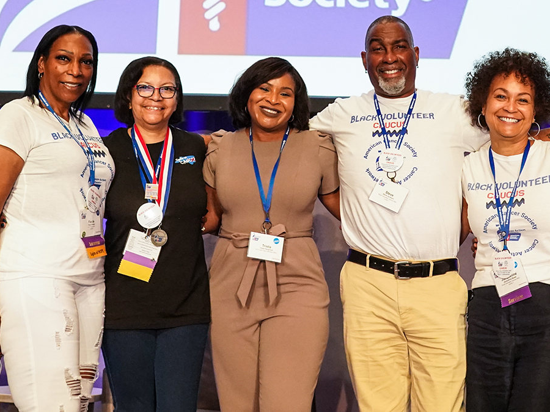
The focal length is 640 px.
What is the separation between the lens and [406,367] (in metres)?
2.69

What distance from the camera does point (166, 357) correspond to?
99.3 inches

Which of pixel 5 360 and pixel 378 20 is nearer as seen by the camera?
pixel 5 360

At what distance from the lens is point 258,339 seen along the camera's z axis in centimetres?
264

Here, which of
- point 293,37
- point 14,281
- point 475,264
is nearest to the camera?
point 14,281

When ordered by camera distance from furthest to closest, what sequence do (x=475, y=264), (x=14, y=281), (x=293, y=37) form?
(x=293, y=37), (x=475, y=264), (x=14, y=281)

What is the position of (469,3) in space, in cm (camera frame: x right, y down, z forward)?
(107, -112, 353)

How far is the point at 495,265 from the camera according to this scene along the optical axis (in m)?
2.50

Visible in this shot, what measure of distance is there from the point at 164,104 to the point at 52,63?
18.3 inches

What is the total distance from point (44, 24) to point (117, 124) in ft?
2.34

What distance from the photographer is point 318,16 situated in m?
3.59

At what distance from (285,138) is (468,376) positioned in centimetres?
125

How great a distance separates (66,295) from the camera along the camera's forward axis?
2308mm

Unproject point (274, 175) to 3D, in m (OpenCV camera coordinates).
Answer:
(0.00, -0.13, 2.71)

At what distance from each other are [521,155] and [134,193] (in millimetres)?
1581

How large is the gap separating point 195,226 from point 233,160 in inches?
13.1

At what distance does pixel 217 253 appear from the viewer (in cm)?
276

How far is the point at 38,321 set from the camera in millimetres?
2214

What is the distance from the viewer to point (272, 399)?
253cm

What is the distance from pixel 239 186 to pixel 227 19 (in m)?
1.36

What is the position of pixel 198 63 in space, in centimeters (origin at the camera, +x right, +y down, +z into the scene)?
(-44, -81, 365)

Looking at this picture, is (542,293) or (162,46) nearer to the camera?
(542,293)

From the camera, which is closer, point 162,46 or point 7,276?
point 7,276
